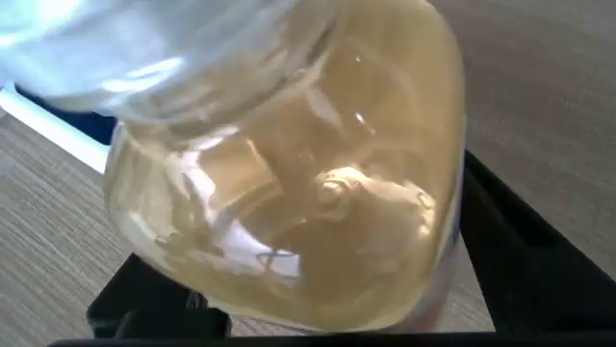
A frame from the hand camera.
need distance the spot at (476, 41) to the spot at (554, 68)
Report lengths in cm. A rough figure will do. 5 cm
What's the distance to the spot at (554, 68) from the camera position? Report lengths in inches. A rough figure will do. 8 in
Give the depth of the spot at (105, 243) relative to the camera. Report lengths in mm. 191 mm
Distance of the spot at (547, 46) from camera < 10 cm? no
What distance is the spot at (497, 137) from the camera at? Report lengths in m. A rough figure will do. 0.19 m
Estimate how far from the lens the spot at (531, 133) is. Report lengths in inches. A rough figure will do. 7 in
